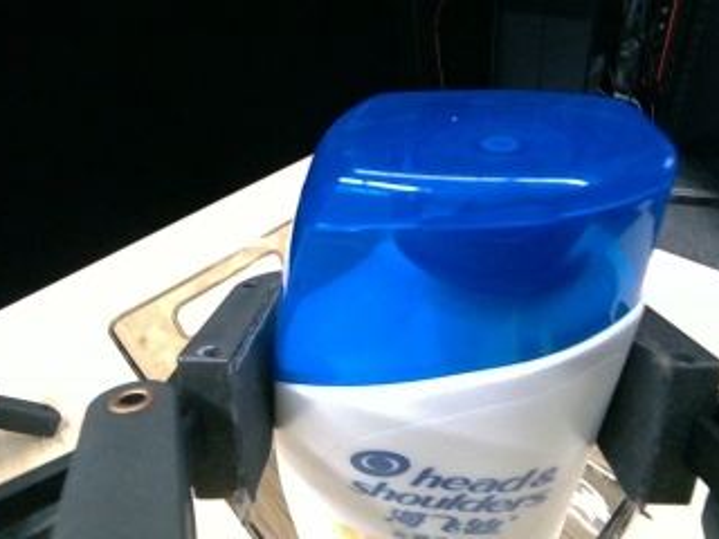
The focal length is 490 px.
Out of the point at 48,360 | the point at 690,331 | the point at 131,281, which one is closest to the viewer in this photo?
the point at 690,331

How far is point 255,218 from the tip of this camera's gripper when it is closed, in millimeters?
415

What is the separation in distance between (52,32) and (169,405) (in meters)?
0.801

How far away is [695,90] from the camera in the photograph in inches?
52.61

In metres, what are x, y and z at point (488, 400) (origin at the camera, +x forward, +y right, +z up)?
(0.067, 0.018, -0.018)

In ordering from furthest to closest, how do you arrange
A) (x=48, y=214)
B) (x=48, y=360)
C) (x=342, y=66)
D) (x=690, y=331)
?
(x=342, y=66), (x=48, y=214), (x=48, y=360), (x=690, y=331)

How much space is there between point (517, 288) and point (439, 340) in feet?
0.041

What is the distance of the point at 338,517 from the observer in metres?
0.087

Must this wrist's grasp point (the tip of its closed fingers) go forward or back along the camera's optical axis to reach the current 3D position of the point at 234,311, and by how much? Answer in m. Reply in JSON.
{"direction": "back", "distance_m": 0.026}

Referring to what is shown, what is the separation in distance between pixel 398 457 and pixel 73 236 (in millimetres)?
872

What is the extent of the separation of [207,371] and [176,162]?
2.841 ft

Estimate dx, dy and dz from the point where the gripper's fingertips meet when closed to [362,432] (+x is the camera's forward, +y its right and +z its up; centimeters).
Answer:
(-3.8, -1.2, -1.8)

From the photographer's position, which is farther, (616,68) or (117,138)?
(616,68)

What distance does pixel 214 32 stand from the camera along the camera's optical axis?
811 mm

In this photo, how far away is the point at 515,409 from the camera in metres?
0.068

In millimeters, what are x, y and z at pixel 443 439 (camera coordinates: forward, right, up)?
(71, 12, -25)

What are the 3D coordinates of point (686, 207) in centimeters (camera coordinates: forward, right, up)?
(146.2, 100.9, 19.1)

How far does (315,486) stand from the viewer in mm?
86

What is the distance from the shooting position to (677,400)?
0.222ft

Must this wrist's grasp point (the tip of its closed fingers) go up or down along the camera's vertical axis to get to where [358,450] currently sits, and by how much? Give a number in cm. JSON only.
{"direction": "down", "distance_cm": 2.2}

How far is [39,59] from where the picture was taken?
26.82 inches

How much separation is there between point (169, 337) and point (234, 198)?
0.256 m

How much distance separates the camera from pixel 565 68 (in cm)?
111.9

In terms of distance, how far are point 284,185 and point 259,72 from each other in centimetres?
43.9

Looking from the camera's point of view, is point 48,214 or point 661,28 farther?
point 661,28

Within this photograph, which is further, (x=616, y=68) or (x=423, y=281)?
(x=616, y=68)

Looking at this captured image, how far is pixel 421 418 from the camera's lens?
0.069m
